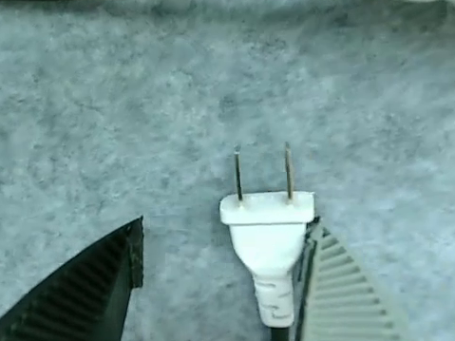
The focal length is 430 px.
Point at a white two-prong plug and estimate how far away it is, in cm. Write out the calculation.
Pixel: (265, 221)
Endpoints: (229, 226), (303, 241)
Size in the image = √((303 − 229)² + (241 − 226)²) = 76 px
Physical size ≈ 2.0 cm
Depth = focal length × physical size ÷ size in the image = 430 × 2.0 ÷ 76 = 11.3 cm
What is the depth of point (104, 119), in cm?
12.4
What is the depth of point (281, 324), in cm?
12.9
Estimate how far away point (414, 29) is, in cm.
11.0
